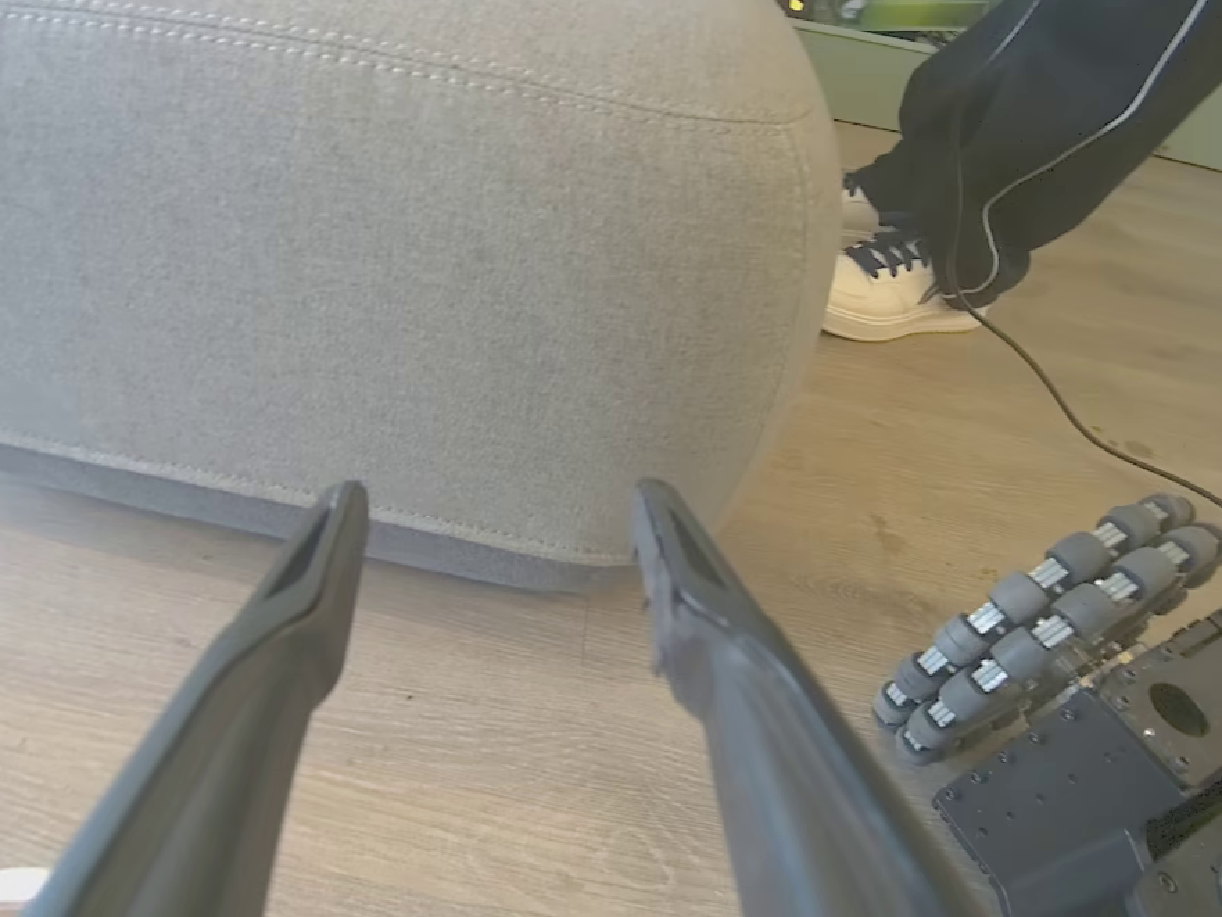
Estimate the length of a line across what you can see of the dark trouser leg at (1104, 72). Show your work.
Real size ≈ 16.4 cm
Edge pixels: (1036, 5), (1167, 134)
Size in pixels = sqrt((1167 - 1036)^2 + (134 - 5)^2) = 184 px
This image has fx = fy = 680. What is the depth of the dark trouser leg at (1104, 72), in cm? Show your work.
Depth = focal length * real size / size in pixels = 680 * 16.4 / 184 = 60.6 cm
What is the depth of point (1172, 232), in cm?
120.9
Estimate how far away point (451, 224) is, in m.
0.26
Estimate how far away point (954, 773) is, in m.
0.37
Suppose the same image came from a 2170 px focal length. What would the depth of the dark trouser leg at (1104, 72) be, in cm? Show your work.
Depth = focal length * real size / size in pixels = 2170 * 16.4 / 184 = 193.4 cm
